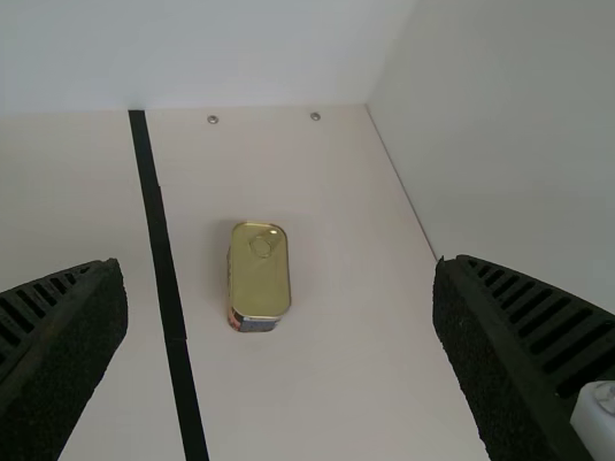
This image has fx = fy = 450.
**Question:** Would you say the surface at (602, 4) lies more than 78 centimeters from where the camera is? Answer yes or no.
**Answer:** no

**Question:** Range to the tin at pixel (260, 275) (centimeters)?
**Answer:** about 42.5 centimeters

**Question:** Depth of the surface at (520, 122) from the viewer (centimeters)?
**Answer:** about 41.9 centimeters

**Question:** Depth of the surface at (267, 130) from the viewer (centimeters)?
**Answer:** about 58.7 centimeters

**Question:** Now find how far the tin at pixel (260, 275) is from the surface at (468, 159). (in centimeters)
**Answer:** about 25.6 centimeters

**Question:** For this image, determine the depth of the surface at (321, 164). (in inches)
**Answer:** about 22.8 inches

